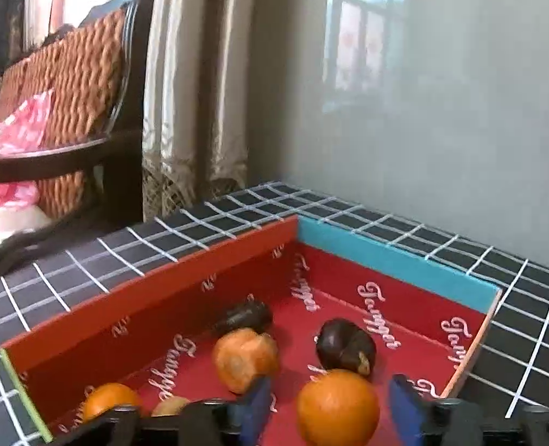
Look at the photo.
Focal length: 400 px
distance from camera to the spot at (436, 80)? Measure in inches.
18.5
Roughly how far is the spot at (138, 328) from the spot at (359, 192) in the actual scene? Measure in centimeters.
42.4
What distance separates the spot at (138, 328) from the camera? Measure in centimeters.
22.3
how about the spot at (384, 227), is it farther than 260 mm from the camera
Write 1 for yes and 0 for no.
1
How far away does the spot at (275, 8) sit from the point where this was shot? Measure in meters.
0.623
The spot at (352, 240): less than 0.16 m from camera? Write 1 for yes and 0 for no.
0
